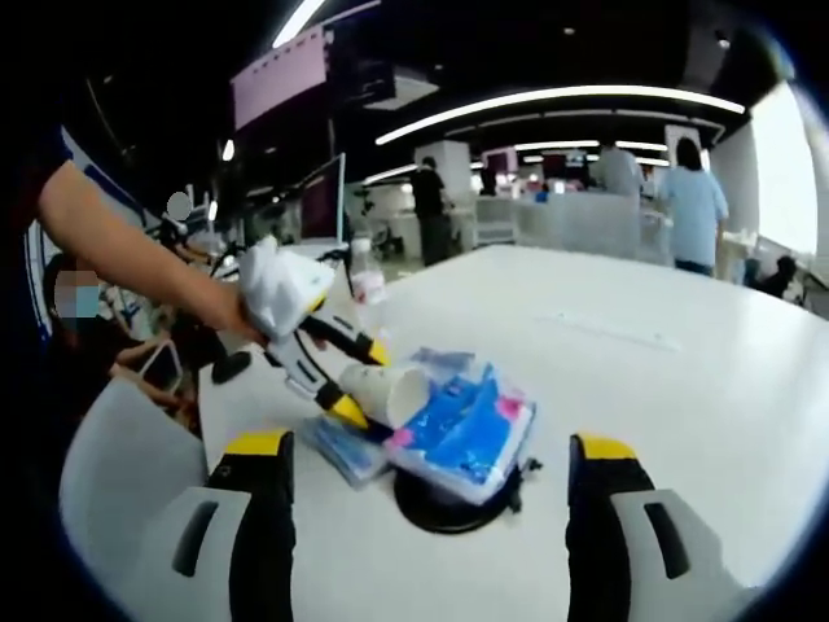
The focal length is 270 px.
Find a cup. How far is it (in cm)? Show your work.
Location: (390, 394)
Edges: (382, 425), (385, 366)
Apparent size = sqrt((385 - 382)^2 + (425 - 366)^2) = 59 px
Actual size: about 5.9 cm
Depth = focal length * actual size / apparent size = 270 * 5.9 / 59 = 27.0 cm
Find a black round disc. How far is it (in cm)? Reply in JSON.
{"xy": [430, 511], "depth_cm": 18.7}
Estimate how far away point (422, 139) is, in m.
4.76
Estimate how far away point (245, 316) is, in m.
0.22
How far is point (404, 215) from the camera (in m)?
4.56
